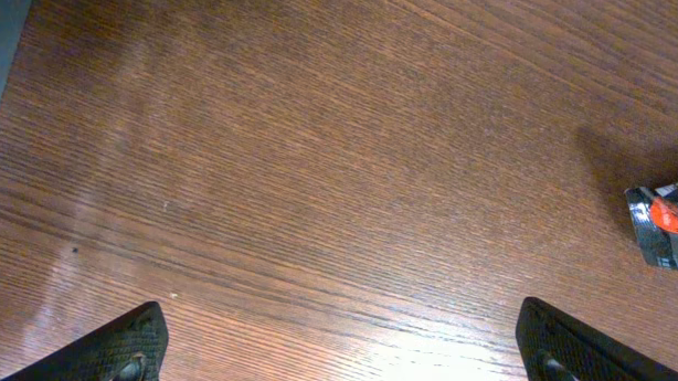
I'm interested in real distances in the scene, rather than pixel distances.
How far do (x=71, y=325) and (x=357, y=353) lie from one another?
5.83 inches

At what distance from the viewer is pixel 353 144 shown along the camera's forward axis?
0.180 metres

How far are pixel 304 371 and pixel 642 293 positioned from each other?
19.6 centimetres

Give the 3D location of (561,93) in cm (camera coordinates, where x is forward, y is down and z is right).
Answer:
(18.3, -5.0, 11.5)

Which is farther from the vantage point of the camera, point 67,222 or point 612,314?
point 612,314

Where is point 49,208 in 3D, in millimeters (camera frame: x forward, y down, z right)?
(175, 9, -141)

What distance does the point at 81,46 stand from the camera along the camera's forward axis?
0.548 feet

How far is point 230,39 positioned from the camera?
0.170 meters

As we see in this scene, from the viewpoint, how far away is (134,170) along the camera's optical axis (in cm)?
17.5

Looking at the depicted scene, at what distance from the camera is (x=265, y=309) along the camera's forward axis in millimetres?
188

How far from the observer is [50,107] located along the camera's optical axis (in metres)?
0.169

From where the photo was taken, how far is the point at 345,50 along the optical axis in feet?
0.571

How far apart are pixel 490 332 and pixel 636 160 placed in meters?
0.123

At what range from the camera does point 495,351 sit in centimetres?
19.8

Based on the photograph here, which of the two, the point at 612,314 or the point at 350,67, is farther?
the point at 612,314

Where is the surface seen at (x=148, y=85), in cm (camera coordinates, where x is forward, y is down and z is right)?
(17.1, -5.0, -9.0)

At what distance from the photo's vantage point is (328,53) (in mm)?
174

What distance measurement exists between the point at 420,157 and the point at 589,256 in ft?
0.368

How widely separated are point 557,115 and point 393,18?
9.8cm

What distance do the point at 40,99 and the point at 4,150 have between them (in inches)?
1.17

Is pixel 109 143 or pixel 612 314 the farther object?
pixel 612 314
